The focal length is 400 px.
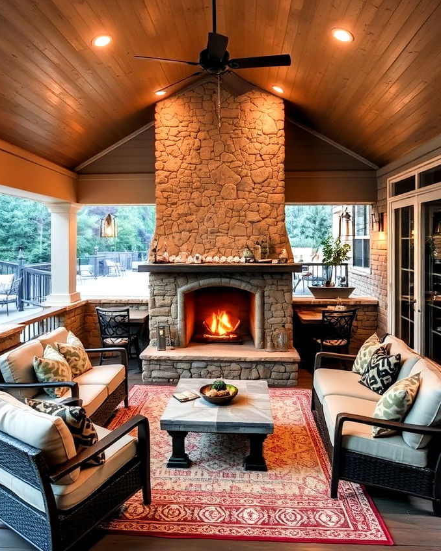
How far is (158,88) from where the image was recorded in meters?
5.48

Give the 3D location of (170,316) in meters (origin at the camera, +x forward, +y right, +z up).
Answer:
(5.68, -0.72, -0.59)

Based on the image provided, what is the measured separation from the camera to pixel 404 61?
3608 mm

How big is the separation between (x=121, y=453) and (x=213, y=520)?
758mm

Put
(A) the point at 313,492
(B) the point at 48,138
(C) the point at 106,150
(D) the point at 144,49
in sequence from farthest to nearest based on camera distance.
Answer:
(C) the point at 106,150
(B) the point at 48,138
(D) the point at 144,49
(A) the point at 313,492

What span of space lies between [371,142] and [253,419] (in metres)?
4.54

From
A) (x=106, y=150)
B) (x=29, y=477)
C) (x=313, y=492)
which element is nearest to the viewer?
(x=29, y=477)

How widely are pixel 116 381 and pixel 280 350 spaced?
7.85 feet

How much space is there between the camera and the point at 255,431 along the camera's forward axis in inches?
126

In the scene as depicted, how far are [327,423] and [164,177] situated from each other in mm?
4073

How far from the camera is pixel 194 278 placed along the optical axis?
562cm

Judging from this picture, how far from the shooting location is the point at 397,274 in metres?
6.14

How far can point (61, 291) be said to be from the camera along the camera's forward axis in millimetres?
6683

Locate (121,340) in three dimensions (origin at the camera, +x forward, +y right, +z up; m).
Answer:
(5.94, -1.49, -0.97)

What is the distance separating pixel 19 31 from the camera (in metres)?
3.21

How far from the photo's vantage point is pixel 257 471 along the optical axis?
3287 millimetres

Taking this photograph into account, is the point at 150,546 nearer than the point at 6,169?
Yes

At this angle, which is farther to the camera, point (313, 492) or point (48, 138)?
point (48, 138)

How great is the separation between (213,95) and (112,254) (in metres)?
7.75

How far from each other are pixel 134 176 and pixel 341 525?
5855mm

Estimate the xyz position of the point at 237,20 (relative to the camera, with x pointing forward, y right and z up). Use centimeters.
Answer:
(409, 17, 269)

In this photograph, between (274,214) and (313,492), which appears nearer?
(313,492)

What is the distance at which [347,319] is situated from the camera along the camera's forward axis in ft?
19.2
